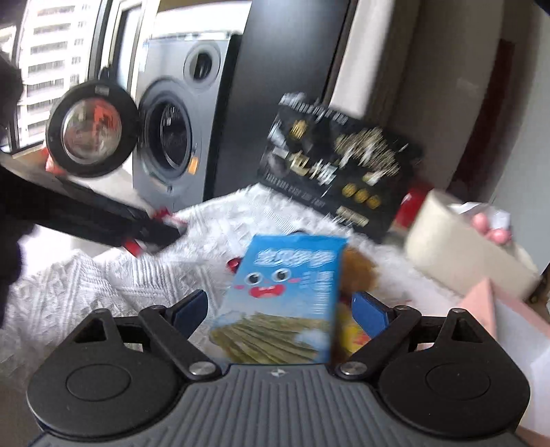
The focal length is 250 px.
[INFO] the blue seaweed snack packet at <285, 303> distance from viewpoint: 6.8 in
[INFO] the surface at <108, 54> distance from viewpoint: 41.2 in
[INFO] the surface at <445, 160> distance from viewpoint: 28.3 in
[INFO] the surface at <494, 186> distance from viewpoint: 28.8 in
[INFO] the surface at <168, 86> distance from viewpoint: 31.8 in
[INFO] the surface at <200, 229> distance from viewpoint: 11.3 in
